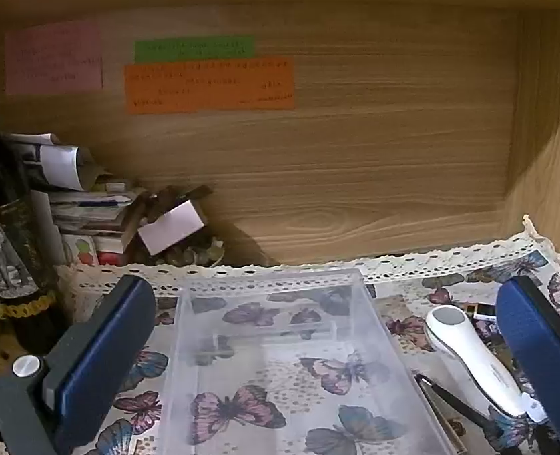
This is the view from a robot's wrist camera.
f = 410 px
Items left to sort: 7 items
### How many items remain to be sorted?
There are 7 items left to sort.

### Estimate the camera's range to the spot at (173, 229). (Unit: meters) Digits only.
0.446

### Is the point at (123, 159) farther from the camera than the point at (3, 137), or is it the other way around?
point at (123, 159)

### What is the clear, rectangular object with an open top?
It is a transparent plastic container.

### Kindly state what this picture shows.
The picture shows a robotic gripper's view of a clear plastic bin on a butterfly-patterned cloth, surrounded by various household items before a wooden backboard.

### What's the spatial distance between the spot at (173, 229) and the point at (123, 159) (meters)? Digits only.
0.118

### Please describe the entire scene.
An empty clear plastic container rests on a cloth printed with butterflies and edged with lace, in front of a wooden panel bearing colored paper notes. A stack of papers and a dark bottle-like object stand on the left, while a white handheld device and a dark, slender object lie on the right. Two dark blue gripper fingers extend into view from either side.

